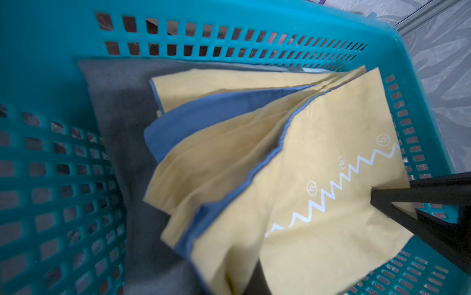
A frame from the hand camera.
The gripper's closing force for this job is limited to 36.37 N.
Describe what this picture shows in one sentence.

A dark gripper holds the edge of a folded pale yellow cloth with blue trim and a white zigzag print, above a grey cloth in a teal plastic basket.

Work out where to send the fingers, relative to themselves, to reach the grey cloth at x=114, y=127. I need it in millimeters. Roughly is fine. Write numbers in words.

Seventy-four millimetres to the left, fifty-two millimetres up, thirty-four millimetres forward.

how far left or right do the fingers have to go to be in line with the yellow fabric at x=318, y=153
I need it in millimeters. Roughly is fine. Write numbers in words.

Eighty-three millimetres to the right.

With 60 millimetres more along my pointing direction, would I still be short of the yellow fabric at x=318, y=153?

Yes.

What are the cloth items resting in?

They are in a teal plastic basket with holes in its sides.

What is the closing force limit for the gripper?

36.37 N

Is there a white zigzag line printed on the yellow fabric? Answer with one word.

Yes

